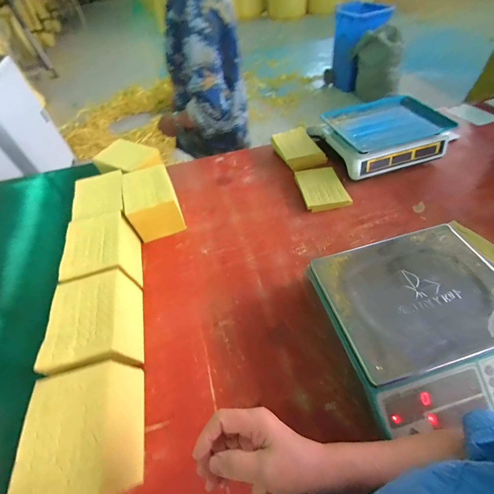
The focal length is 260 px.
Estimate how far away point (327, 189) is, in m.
0.744
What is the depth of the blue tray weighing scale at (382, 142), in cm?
81.9
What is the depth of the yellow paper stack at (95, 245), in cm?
60.6
